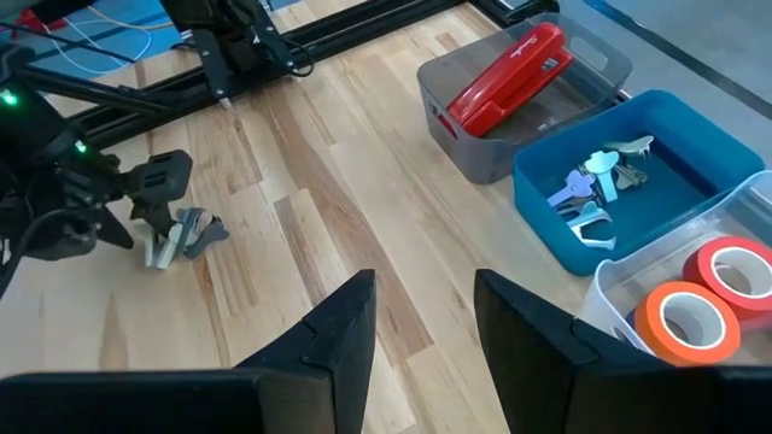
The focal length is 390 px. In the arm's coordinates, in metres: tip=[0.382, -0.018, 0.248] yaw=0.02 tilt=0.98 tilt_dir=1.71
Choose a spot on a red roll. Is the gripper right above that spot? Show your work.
Red roll: at (736, 253)
Spot straight below the gripper: (460, 416)
Offset right in the picture ≈ 0.232 m
Offset up in the picture ≈ 0.106 m
Picture right, in the arm's axes = (cos(yaw), sin(yaw)) = (cos(0.02), sin(0.02)) = (1.000, 0.020)
Picture up, in the arm's axes = (-sin(yaw), cos(yaw)) = (-0.020, 1.000)
Move = offset right × picture right + offset up × picture up = 0.232 × (1.000, 0.020) + 0.106 × (-0.020, 1.000) = (0.230, 0.111) m
Goal = tip + move = (0.382, -0.018) + (0.230, 0.111) = (0.612, 0.093) m
Length of the move = √(0.230² + 0.111²) = 0.255 m
Lined up (within 0.02 m)? 0.255 ≥ 0.02, so no
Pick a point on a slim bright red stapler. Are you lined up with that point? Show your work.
Slim bright red stapler: at (537, 58)
Spot straight below the gripper: (460, 416)
Offset right in the picture ≈ 0.119 m
Offset up in the picture ≈ 0.337 m
Picture right, in the arm's axes = (cos(yaw), sin(yaw)) = (cos(0.02), sin(0.02)) = (1.000, 0.020)
Picture up, in the arm's axes = (-sin(yaw), cos(yaw)) = (-0.020, 1.000)
Move = offset right × picture right + offset up × picture up = 0.119 × (1.000, 0.020) + 0.337 × (-0.020, 1.000) = (0.112, 0.339) m
Goal = tip + move = (0.382, -0.018) + (0.112, 0.339) = (0.494, 0.321) m
Length of the move = √(0.112² + 0.339²) = 0.357 m
Lined up (within 0.02 m)? 0.357 ≥ 0.02, so no
